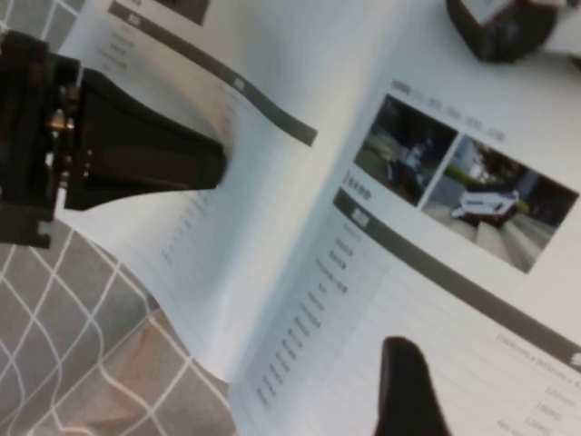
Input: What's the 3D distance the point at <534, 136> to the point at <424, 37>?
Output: 55 mm
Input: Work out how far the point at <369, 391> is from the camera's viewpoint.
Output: 222 mm
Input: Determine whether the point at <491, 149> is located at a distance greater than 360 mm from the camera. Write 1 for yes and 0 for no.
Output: 0
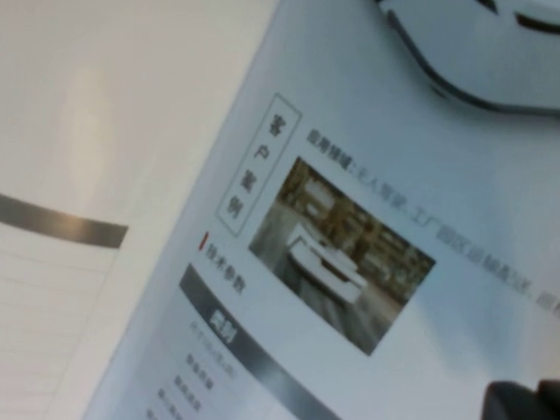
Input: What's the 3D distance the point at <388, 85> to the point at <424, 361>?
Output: 58 mm
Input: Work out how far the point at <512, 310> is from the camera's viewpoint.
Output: 135 mm
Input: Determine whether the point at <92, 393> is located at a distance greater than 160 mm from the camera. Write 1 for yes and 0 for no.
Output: 1
